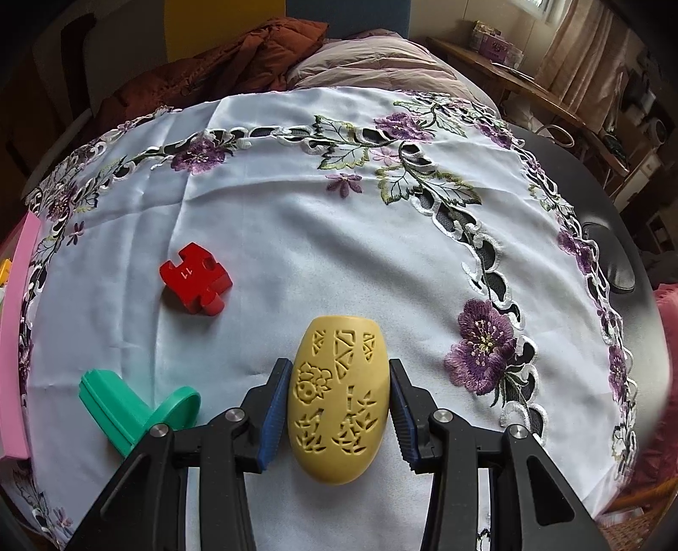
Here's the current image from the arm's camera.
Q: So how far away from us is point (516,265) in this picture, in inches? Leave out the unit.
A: 6.8
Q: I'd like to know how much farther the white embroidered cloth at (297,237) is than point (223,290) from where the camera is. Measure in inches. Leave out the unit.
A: 1.0
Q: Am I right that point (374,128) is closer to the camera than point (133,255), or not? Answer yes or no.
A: No.
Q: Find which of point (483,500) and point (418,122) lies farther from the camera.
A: point (418,122)
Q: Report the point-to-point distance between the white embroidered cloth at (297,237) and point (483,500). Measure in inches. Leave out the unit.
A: 8.0
